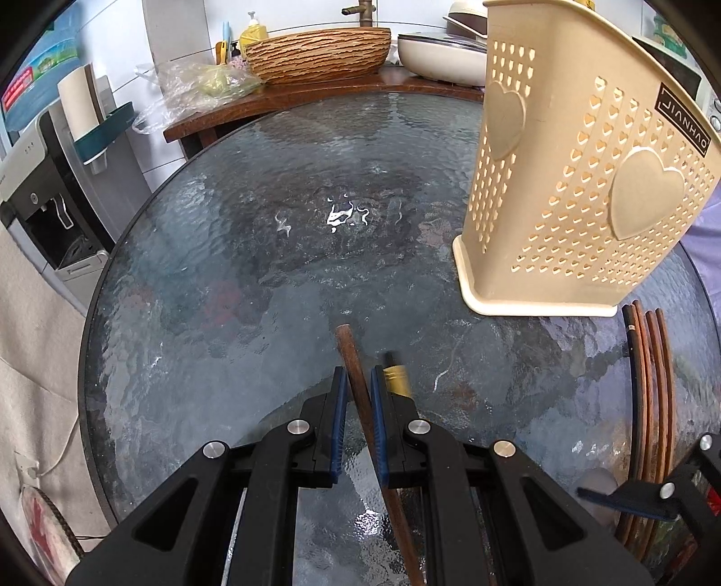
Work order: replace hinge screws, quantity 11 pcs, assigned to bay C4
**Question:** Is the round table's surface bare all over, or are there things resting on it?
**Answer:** There are things resting on the table.

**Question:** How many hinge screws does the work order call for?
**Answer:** 11 pcs

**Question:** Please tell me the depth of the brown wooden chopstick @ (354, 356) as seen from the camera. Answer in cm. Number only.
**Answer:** 13.6

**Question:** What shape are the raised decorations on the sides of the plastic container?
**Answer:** The raised decorations are heart-shaped.

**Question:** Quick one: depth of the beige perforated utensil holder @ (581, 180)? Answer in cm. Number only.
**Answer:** 6.8

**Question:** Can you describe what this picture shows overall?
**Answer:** A dark gripper holds a thin brown stick over a round glass-topped table, with a plastic container and more sticks on the right and a tiled kitchen area behind.

